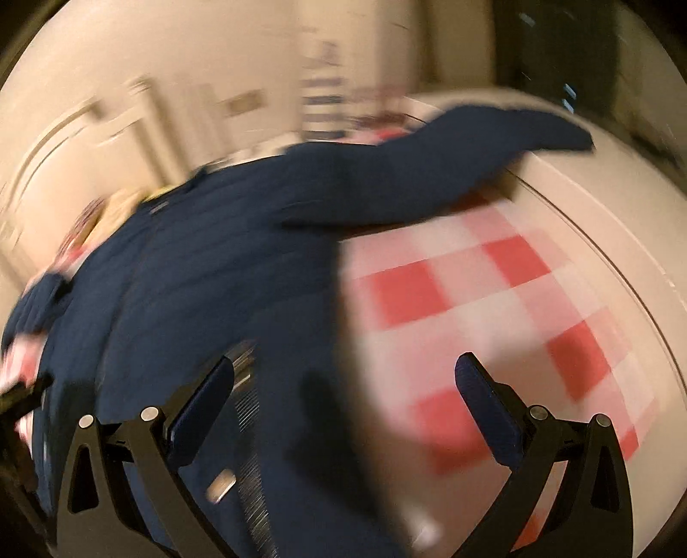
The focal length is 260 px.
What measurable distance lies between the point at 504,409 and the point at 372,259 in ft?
0.610

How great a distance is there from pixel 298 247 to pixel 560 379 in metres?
0.237

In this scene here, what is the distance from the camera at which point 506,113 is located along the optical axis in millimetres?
231

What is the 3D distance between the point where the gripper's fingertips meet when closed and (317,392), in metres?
0.038

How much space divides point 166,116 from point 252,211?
1.018 m

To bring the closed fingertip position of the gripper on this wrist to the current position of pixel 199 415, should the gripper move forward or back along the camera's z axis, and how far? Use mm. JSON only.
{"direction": "back", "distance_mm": 55}

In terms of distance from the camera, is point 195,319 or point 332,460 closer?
point 332,460

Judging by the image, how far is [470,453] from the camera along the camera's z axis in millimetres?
124

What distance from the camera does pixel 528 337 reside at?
0.162m

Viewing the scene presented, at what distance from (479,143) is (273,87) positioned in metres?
0.985

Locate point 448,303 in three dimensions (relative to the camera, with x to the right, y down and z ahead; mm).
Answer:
(80, 15, 196)

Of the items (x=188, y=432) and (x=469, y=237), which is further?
(x=469, y=237)

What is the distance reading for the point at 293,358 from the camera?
0.535ft

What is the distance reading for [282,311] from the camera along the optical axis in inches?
7.36

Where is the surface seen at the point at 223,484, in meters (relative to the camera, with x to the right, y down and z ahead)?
(-0.075, 0.123, 0.115)

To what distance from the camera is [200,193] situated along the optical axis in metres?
0.364

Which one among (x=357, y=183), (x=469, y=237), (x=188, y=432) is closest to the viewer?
(x=188, y=432)

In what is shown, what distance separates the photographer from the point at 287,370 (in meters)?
0.158

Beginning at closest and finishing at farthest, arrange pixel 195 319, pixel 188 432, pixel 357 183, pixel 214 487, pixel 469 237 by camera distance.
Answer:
pixel 188 432
pixel 214 487
pixel 195 319
pixel 469 237
pixel 357 183

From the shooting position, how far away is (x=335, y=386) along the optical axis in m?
0.149

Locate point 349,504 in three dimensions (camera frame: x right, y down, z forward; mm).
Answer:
(2, 118, 105)

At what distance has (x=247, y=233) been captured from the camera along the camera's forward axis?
256mm

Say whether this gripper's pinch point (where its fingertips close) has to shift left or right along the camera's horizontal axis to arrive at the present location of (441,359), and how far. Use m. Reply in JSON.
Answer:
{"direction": "right", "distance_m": 0.065}

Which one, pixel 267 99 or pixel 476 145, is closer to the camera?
pixel 476 145

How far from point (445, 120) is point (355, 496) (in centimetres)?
38.4

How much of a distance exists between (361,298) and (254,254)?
105 millimetres

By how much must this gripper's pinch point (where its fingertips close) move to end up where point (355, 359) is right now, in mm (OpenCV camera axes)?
(6, 17, 52)
